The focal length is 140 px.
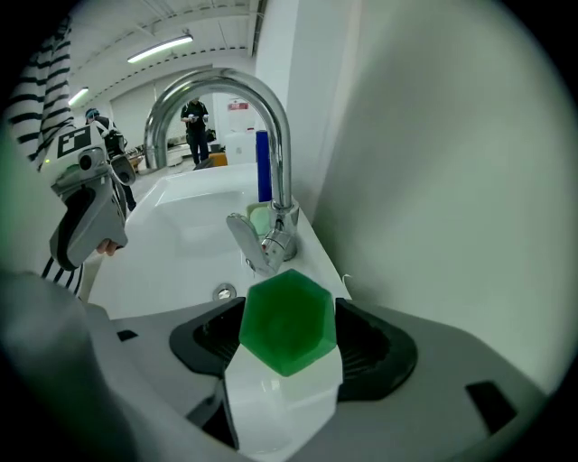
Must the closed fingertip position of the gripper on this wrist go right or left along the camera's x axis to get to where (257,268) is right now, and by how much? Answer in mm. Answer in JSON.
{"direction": "left", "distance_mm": 34}

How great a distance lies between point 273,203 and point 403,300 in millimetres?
283

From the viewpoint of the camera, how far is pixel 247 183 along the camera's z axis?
46.5 centimetres

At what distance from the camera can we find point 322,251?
0.22 metres

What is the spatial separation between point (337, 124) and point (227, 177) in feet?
1.42

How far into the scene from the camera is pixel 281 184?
157mm

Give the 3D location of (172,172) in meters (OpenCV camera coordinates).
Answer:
(-2.397, -1.206, 2.137)

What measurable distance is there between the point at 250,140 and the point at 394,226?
129.3cm

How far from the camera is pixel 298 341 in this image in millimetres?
65

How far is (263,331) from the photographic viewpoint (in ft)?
0.22

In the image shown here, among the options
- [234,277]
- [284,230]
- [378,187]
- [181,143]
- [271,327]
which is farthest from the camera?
[181,143]

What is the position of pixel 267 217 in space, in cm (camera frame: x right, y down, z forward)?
(-4.6, -3.0, 28.5)

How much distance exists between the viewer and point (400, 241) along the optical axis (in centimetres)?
20.5

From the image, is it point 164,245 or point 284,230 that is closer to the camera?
point 284,230

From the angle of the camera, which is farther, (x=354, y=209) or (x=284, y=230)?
(x=354, y=209)

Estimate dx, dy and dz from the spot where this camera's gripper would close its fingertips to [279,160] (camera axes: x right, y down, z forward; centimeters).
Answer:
(-0.4, -12.9, 2.8)

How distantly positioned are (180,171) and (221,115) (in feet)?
5.34

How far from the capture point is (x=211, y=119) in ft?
7.86

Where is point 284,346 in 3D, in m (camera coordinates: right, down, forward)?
(-0.003, 0.065, 0.064)

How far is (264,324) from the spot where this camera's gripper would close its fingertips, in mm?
38

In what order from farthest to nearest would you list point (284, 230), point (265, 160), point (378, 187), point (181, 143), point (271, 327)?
point (181, 143) > point (265, 160) > point (378, 187) > point (284, 230) > point (271, 327)

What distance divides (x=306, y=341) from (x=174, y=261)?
18.71 inches

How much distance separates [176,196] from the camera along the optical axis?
1.292 ft

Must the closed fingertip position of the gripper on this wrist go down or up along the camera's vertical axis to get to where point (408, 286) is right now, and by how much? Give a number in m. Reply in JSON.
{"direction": "down", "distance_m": 0.043}

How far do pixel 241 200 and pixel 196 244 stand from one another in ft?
0.70

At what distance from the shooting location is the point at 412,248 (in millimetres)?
183

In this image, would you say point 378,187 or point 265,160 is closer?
point 378,187
